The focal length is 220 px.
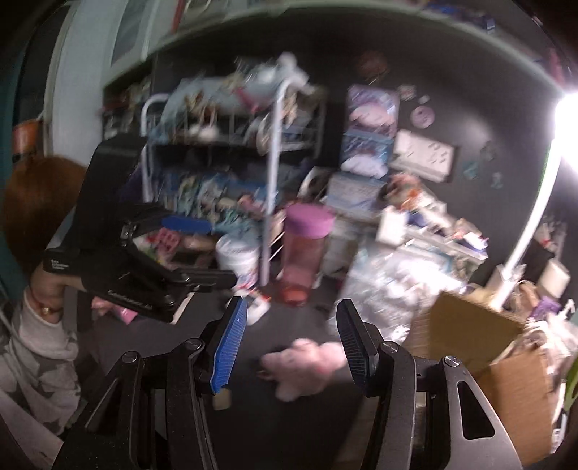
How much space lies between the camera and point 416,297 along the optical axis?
328 mm

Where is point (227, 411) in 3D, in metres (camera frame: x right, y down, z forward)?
(-0.073, 0.199, 0.206)

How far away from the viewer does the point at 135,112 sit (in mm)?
472

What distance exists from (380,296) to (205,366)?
0.331 metres

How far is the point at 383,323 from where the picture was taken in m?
0.329

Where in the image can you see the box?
[480, 346]

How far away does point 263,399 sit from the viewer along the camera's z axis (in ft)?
0.753

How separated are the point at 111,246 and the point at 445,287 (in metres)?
0.460

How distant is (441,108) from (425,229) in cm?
30.7

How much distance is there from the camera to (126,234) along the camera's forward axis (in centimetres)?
16.4

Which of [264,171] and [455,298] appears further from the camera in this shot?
[264,171]

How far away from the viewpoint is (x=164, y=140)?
39.0 cm

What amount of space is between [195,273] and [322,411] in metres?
0.226

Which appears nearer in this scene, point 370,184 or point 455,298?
point 455,298

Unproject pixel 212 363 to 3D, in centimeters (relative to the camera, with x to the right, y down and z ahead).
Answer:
(-2.7, 4.2, 6.9)

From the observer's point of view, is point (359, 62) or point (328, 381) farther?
point (359, 62)

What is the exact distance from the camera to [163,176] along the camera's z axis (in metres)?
0.446

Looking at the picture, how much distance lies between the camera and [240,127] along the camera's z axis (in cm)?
32.4
